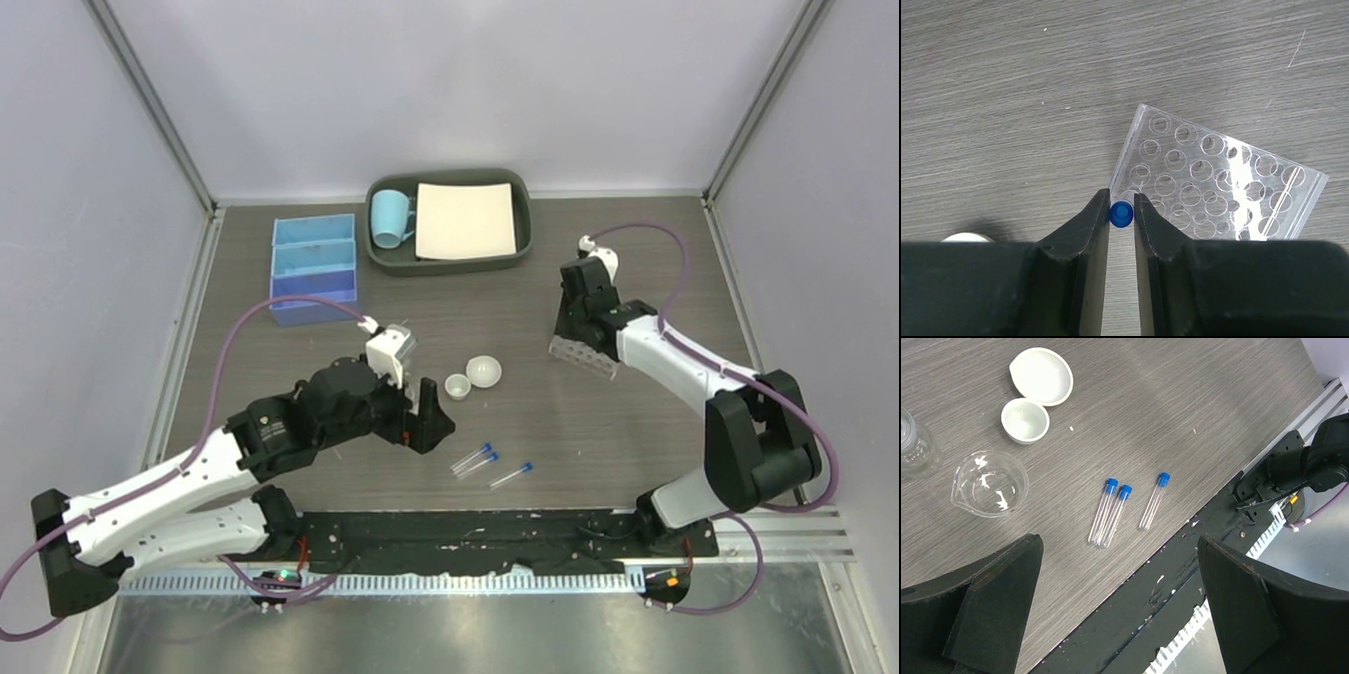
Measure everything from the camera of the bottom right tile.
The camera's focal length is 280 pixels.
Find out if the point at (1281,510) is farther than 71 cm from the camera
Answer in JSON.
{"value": false}
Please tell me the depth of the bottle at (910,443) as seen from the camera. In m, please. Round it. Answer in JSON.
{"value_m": 0.19}
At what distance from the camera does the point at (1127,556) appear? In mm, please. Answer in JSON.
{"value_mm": 347}
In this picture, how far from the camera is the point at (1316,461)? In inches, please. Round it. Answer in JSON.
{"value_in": 14}
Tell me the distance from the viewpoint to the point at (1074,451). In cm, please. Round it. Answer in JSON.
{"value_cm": 33}
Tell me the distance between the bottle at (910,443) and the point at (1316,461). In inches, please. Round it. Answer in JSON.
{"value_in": 17}
